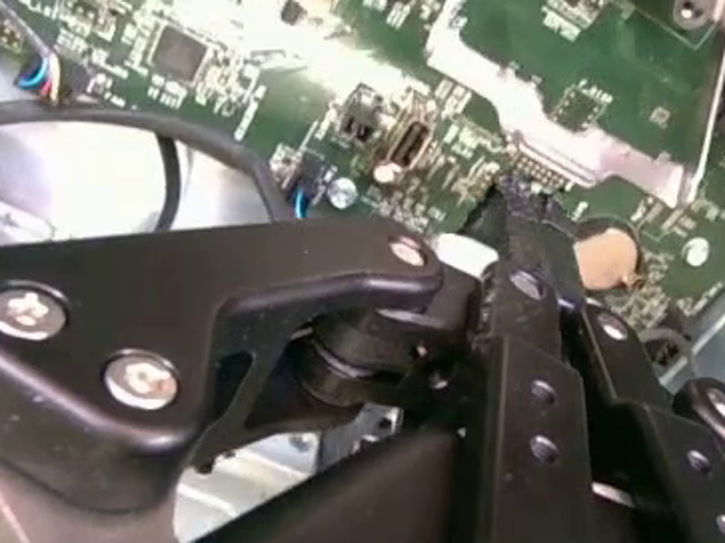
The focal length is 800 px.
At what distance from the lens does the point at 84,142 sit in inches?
9.12

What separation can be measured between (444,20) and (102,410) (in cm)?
14.5

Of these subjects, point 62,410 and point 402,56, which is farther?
point 402,56

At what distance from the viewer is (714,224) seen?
0.212 metres

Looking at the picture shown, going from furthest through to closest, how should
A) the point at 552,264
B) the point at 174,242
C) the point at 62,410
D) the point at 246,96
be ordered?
1. the point at 246,96
2. the point at 552,264
3. the point at 174,242
4. the point at 62,410

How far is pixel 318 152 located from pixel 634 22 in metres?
0.086

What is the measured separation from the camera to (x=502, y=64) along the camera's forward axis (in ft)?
0.635

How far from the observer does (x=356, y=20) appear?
0.192 meters

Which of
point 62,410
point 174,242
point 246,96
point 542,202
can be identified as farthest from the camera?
point 246,96

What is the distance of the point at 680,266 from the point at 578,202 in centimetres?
3.8

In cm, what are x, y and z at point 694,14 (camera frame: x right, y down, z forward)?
(7.9, -6.2, 18.2)

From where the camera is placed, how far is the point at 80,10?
0.646 ft

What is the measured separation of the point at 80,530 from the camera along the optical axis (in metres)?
0.069

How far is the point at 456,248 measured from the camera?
0.448 ft

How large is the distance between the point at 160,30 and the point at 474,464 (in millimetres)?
154

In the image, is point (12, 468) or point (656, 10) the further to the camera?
point (656, 10)

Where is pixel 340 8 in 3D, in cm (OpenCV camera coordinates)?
(-0.5, -6.2, 19.0)

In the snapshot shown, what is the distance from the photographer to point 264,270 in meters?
0.096

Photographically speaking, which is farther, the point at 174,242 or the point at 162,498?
the point at 174,242

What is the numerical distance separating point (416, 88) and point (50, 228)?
12.2cm

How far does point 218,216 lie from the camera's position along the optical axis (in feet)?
0.790

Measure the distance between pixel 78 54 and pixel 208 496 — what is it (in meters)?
0.112

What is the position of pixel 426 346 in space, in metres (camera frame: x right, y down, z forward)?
(0.009, 0.011, 0.112)
